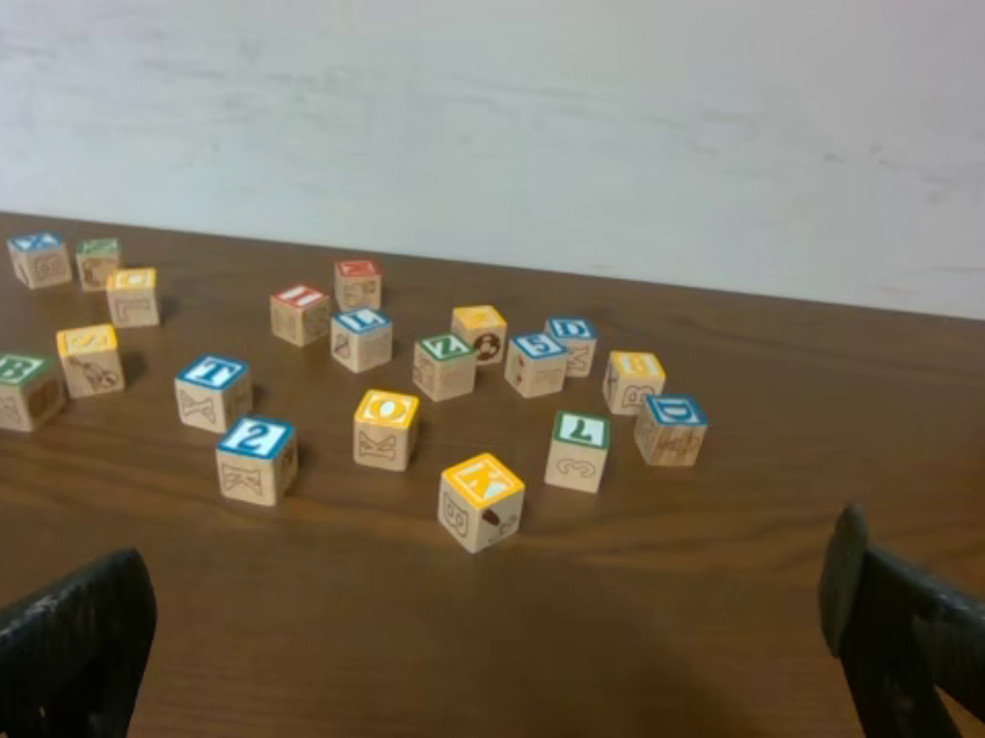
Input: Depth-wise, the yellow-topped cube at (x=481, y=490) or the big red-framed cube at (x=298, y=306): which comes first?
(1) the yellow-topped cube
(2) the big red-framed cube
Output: 1
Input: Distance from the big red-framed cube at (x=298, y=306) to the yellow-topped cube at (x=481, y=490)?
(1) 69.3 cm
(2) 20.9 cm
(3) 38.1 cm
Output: 2
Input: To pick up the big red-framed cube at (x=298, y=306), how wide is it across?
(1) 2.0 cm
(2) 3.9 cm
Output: 2
